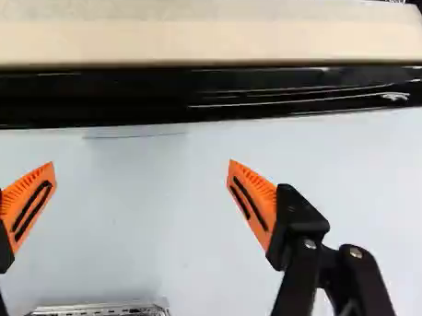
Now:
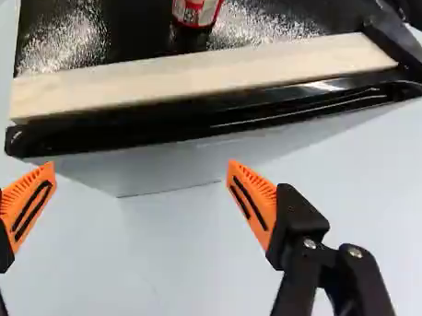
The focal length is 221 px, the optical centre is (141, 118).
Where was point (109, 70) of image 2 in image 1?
[53, 1]
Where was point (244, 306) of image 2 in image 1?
[188, 237]
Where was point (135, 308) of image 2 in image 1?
[93, 234]
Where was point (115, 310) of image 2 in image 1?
[74, 235]
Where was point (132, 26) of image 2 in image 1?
out of view
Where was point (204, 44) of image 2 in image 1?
out of view
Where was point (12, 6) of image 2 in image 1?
out of view
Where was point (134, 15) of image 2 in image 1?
out of view
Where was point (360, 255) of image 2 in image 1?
on the gripper
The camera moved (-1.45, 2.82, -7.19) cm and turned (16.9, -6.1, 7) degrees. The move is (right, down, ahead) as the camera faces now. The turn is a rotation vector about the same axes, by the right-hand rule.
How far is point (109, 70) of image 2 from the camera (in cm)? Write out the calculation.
Match in image 1: (53, 1)
Lens distortion: small
Corrected for the turn = (53, 1) rotated by (-16.9, 6.1, -7) degrees = (78, 86)
Disparity in x = 78 − 109 = -31 px
Pixels from centre = 78 − 141 = -63 px
Depth = (focal length × move right − pixels from centre × move ahead) / disparity = (221 × (-1.45) − (-63) × (-7.19)) / (-31) = (-320.45 − 452.97) / (-31) = -773.42 / (-31) = 24.9 cm
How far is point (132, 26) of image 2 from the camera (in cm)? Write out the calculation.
Match in image 1: out of view, so can't triangulate
Depth by eye ≈ 26.8 cm
